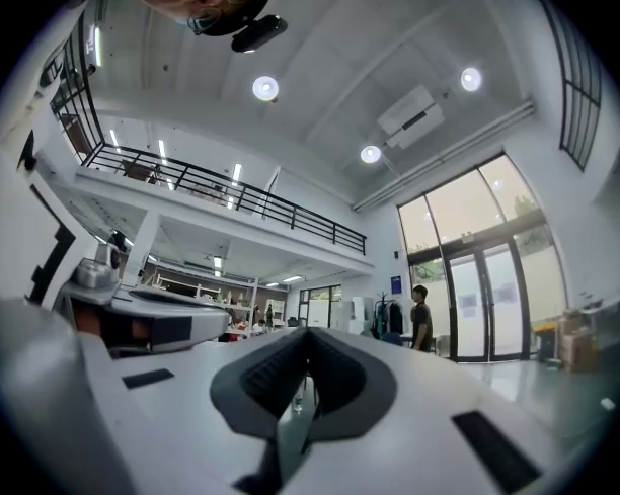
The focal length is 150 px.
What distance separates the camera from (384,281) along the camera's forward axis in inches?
151.27

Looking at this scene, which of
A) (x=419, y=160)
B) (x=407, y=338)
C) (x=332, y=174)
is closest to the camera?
(x=407, y=338)

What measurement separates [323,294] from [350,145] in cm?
510.5

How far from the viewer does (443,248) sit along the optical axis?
3009 millimetres

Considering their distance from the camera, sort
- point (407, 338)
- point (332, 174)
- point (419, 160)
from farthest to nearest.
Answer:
point (332, 174) > point (419, 160) > point (407, 338)

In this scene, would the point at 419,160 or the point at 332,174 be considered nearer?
the point at 419,160

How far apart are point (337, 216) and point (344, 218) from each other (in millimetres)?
296

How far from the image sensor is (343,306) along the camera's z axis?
436.4 centimetres

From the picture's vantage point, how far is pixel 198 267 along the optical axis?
5109 mm

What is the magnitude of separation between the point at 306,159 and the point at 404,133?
108.97 inches

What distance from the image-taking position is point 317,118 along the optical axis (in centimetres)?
337.9

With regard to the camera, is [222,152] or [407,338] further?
[222,152]

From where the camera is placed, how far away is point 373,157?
351.0 centimetres

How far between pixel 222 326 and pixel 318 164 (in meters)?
5.035

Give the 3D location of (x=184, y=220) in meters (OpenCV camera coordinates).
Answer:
(-2.117, -0.470, 2.151)

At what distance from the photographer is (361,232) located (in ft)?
16.112

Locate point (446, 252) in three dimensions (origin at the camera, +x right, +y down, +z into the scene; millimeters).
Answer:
(3256, 110, 2925)

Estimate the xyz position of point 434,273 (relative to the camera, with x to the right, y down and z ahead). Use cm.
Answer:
(302.3, 63.4, 308.1)

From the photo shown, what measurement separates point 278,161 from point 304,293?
5048mm

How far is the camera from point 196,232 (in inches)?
115.73

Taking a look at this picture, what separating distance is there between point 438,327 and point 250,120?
701.3 cm

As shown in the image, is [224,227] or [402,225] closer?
[224,227]

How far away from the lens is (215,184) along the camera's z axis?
3062mm
